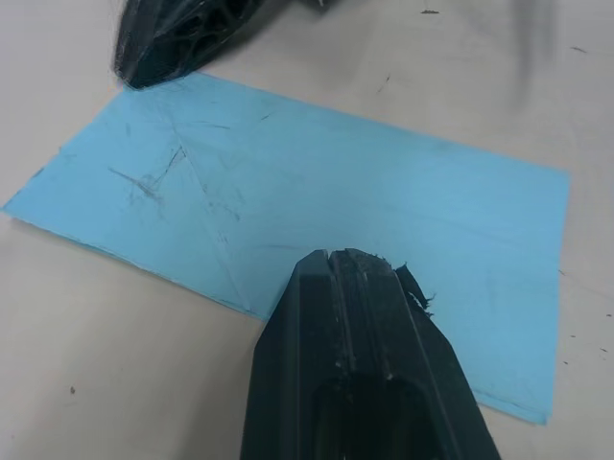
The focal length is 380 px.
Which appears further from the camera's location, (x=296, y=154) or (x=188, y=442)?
(x=296, y=154)

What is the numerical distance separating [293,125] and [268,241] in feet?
0.147

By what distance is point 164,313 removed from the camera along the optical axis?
0.093m

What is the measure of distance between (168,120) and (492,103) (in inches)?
4.42

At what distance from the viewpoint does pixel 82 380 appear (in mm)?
86

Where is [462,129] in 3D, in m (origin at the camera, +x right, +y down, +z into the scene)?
(0.052, -0.033, 0.125)

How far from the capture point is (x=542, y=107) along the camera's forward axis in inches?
5.19

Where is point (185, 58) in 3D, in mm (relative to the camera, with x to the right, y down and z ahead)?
(-43, -60, 131)

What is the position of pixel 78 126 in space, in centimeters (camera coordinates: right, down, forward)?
(-7.5, -3.3, 12.2)

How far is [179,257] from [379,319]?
5.8cm

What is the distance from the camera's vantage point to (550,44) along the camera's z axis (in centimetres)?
14.9

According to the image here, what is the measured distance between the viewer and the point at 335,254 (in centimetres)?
8.3

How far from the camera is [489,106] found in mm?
132

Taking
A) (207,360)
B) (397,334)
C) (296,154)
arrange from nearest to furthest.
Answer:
(397,334) → (207,360) → (296,154)

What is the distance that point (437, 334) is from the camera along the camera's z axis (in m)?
0.066

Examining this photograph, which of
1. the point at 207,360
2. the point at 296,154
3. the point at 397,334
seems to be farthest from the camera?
the point at 296,154

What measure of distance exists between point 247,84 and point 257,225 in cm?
5.9

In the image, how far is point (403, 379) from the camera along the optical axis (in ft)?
0.184

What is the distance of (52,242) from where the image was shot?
0.102 m

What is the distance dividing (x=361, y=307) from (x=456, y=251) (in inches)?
1.67

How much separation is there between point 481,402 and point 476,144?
0.259 feet
